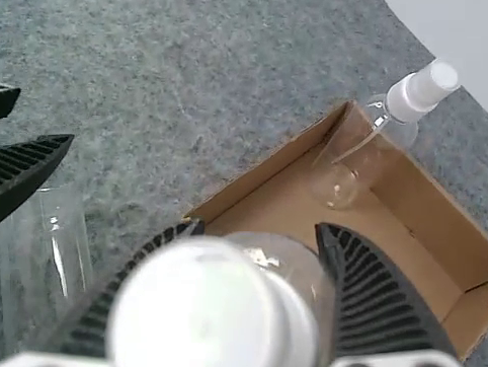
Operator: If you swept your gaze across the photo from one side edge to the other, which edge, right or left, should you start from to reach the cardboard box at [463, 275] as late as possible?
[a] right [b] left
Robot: b
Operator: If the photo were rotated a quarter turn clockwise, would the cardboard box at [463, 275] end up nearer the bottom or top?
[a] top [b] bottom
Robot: b
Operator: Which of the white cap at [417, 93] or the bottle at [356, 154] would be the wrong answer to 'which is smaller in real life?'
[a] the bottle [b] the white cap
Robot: a
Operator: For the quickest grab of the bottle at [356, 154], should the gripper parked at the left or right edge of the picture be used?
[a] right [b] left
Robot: a
